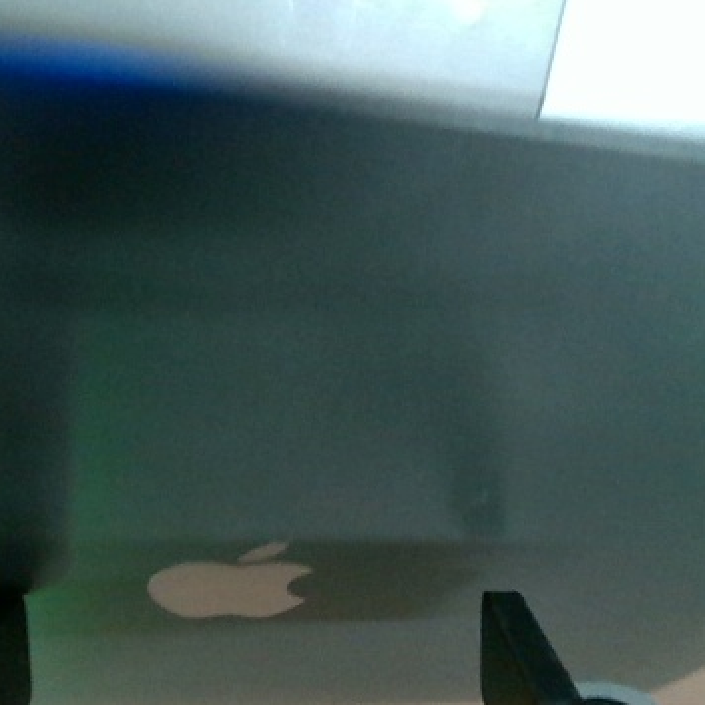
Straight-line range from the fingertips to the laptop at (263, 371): 69 millimetres.
